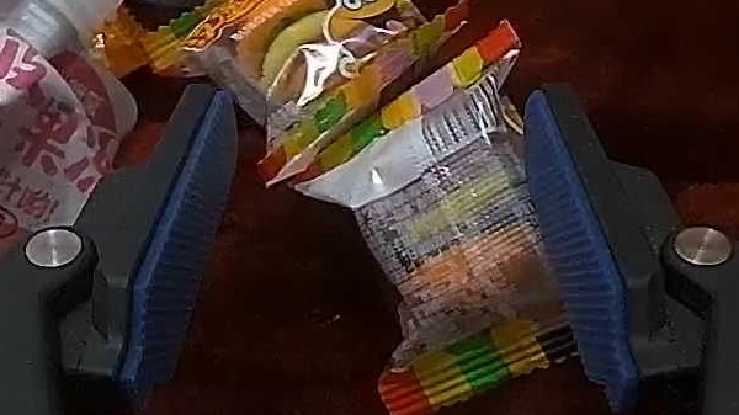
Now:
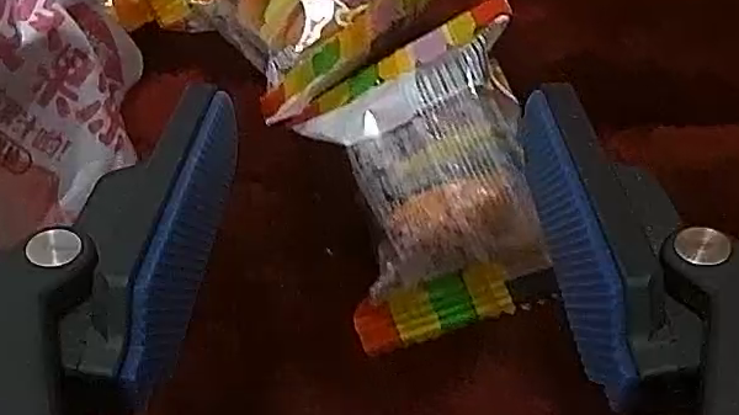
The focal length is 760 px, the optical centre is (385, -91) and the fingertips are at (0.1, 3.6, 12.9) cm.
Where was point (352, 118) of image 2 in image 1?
[358, 175]
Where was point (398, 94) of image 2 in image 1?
[404, 145]
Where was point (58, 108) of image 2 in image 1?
[44, 167]
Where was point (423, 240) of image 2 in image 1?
[444, 306]
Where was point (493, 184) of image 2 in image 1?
[516, 240]
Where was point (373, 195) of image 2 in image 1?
[386, 259]
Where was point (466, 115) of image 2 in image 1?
[480, 166]
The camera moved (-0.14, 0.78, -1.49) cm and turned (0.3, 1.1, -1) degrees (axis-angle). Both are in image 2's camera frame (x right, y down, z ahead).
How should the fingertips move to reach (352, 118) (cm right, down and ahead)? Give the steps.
Same point in image 1: (358, 175)
Lens distortion: too large to triangulate
Depth ~ 14.0 cm
Right of the camera ~ -0.6 cm
Down from the camera ~ 4.0 cm
From the fingertips = (right, down, depth) - fingertips = (-0.6, 4.0, 14.0) - (0.1, 3.6, 12.9) = (-0.7, 0.4, 1.1) cm
Between the fingers? maybe
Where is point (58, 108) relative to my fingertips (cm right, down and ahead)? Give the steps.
Same point in image 1: (44, 167)
Lens distortion: too large to triangulate
Depth ~ 14.3 cm
Right of the camera ~ -6.8 cm
Down from the camera ~ 4.1 cm
From the fingertips = (right, down, depth) - fingertips = (-6.8, 4.1, 14.3) - (0.1, 3.6, 12.9) = (-6.9, 0.5, 1.4) cm
Between the fingers? no
